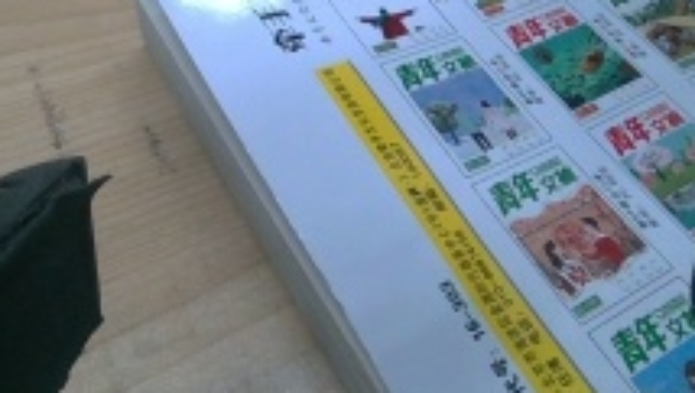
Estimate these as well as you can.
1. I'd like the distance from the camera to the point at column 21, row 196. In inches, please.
3.1 in or so.
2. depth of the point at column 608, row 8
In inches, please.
Roughly 7.2 in from the viewpoint.
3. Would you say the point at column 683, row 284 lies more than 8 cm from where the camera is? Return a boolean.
True
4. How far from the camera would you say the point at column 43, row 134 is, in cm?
Maybe 17.0 cm.
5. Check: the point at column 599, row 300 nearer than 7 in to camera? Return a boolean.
True
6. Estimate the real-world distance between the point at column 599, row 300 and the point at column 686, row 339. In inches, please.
Close to 0.7 in.
